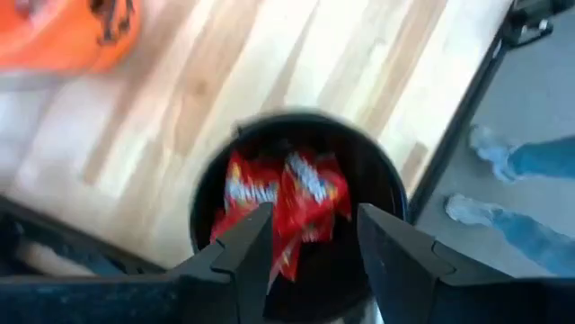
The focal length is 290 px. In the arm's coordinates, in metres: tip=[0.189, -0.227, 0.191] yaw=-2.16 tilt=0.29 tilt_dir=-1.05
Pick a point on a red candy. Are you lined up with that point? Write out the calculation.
Red candy: pixel (287, 193)
Spot straight below the gripper: (282, 174)
Offset right in the image ≈ 0.005 m
Offset up in the image ≈ -0.016 m
Image right, in the arm's axes = (cos(yaw), sin(yaw)) = (cos(-2.16), sin(-2.16)) = (-0.556, -0.831)
Image up, in the arm's axes = (-sin(yaw), cos(yaw)) = (0.831, -0.556)
Move = offset right × image right + offset up × image up = 0.005 × (-0.556, -0.831) + (-0.016) × (0.831, -0.556) = (-0.016, 0.005) m
Goal = tip + move = (0.189, -0.227) + (-0.016, 0.005) = (0.173, -0.222) m
Distance to move = √((-0.016)² + 0.005²) = 0.017 m
Lined up (within 0.02 m)? 0.017 < 0.02, so yes
